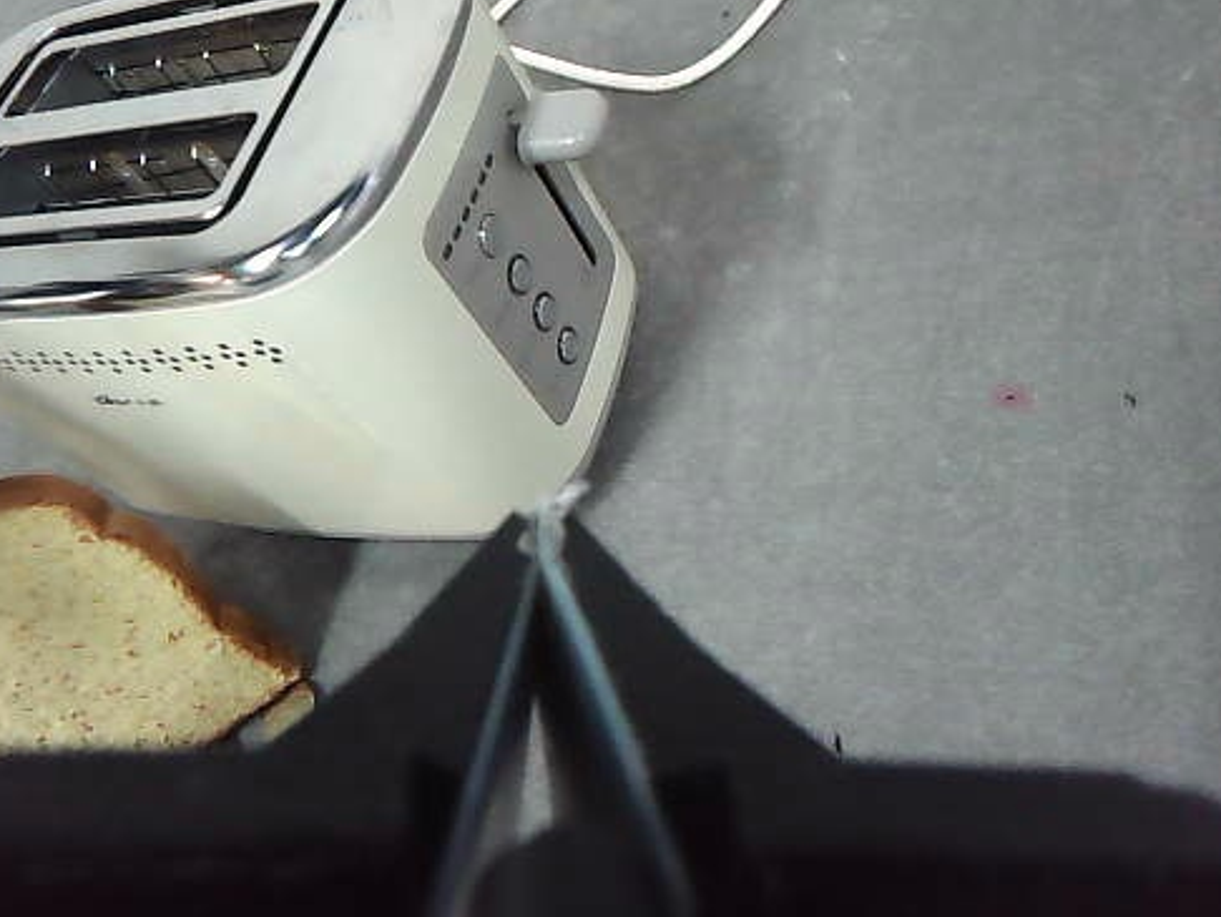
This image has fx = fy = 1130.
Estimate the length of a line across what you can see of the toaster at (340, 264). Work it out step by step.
Real size ≈ 28.7 cm
Edge pixels: (16, 33), (593, 445)
Size in the image = √((593 − 16)² + (445 − 33)²) = 709 px
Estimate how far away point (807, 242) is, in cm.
47.0
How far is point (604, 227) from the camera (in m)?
0.441
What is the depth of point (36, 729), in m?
0.373
